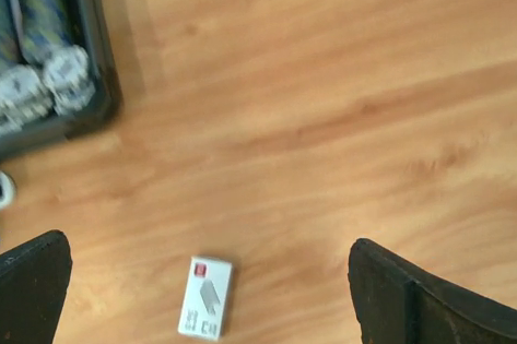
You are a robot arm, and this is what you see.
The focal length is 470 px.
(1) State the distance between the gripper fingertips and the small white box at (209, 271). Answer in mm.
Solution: Approximately 194 mm.
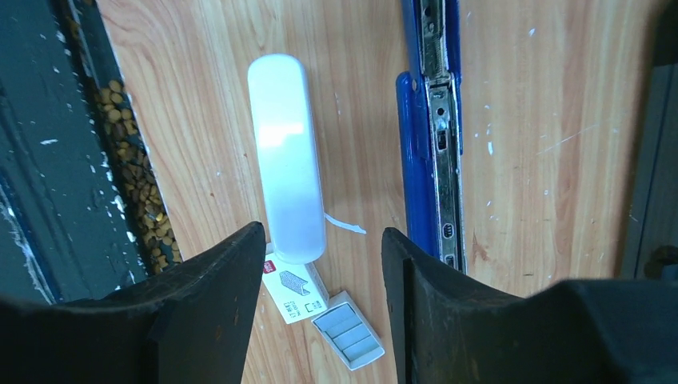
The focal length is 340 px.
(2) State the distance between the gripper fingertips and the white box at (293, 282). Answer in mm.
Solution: Approximately 84 mm.
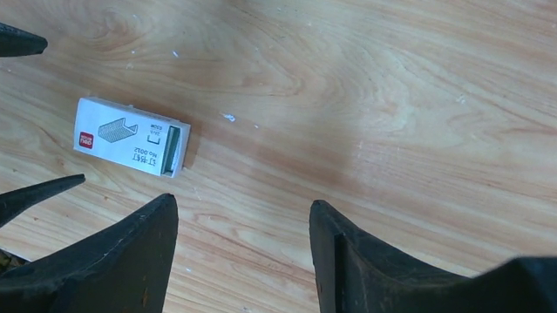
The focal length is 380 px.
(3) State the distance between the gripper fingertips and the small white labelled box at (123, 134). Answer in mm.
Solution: Approximately 91 mm.
